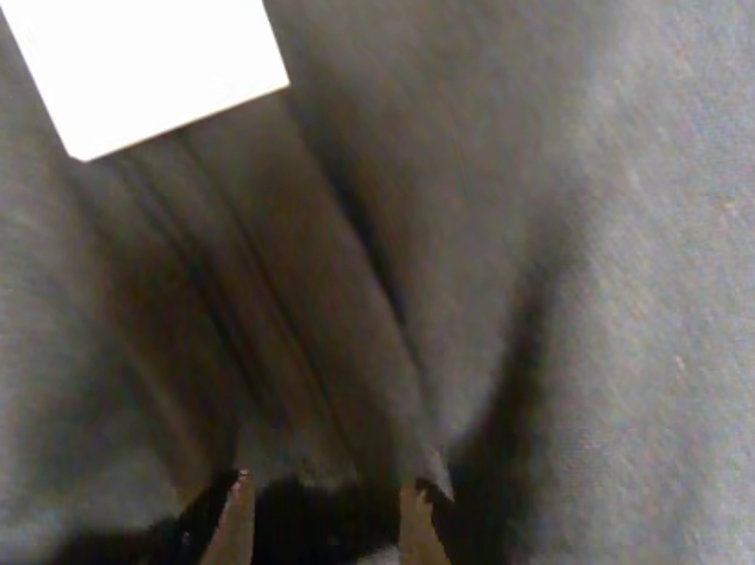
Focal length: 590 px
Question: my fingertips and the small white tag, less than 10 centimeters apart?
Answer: Yes.

